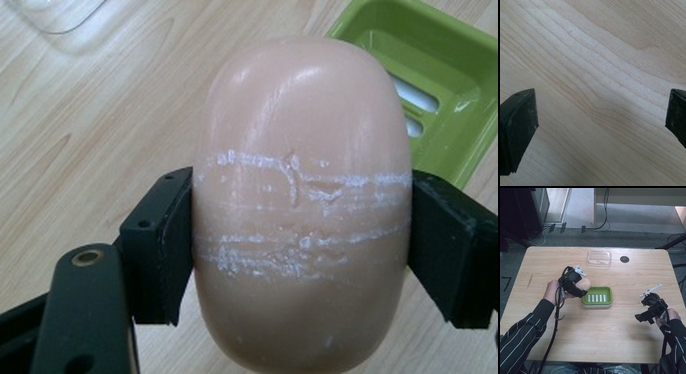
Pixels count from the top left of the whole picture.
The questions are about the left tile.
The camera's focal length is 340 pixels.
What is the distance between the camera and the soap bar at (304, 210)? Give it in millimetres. 69 millimetres
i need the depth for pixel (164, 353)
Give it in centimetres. 17.6 centimetres
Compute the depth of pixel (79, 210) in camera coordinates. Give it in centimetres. 19.9 centimetres
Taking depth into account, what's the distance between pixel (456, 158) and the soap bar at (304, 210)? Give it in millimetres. 134 millimetres
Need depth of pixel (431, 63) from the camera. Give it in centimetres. 17.6 centimetres
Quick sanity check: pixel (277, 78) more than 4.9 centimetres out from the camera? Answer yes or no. Yes
